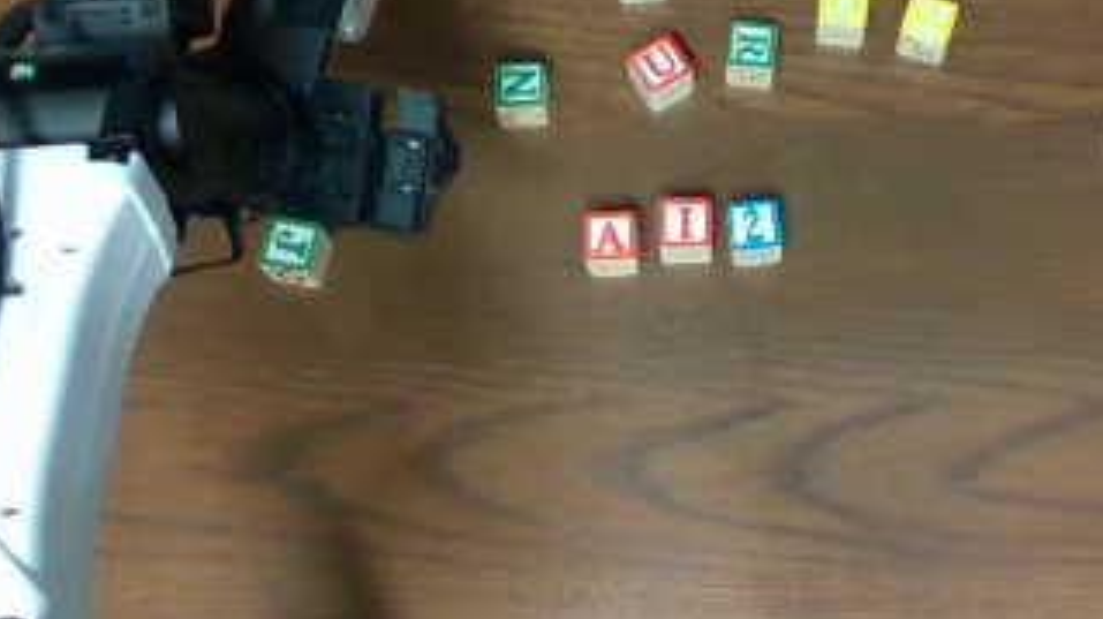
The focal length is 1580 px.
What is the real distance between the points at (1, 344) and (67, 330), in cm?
1.9
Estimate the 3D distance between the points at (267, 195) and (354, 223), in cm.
3.9
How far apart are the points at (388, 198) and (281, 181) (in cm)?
5.1
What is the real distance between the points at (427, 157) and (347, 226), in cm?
4.8
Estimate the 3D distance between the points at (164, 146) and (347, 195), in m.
0.16
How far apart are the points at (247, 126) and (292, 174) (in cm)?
4.6
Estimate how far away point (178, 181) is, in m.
0.57
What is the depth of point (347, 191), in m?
0.71
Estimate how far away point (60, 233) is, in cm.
50.0
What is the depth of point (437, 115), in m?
0.72
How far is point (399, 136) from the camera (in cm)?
72.7
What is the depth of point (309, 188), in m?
0.71
